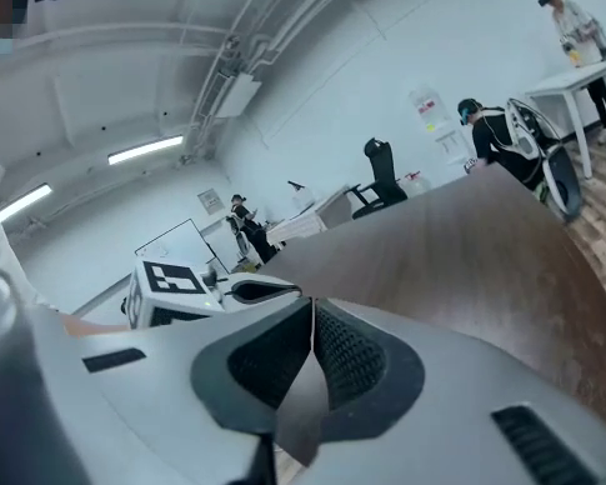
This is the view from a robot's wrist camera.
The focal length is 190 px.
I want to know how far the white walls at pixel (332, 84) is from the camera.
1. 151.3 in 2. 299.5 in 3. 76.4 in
3
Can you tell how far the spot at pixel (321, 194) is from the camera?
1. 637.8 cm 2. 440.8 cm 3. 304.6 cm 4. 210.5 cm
3
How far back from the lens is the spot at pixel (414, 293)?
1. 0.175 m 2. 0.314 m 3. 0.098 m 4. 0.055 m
2
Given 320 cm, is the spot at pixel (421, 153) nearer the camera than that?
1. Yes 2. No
1
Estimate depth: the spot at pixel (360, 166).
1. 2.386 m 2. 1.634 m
1
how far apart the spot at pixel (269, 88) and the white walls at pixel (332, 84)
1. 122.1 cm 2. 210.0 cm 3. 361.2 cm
1
